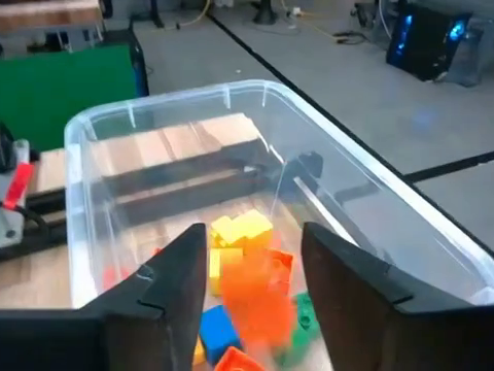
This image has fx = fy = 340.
How far is it from the fingertips to the orange block seen at (252, 289)?
[A] 46.4 cm [B] 13.6 cm [C] 25.1 cm [D] 85.8 cm
[B] 13.6 cm

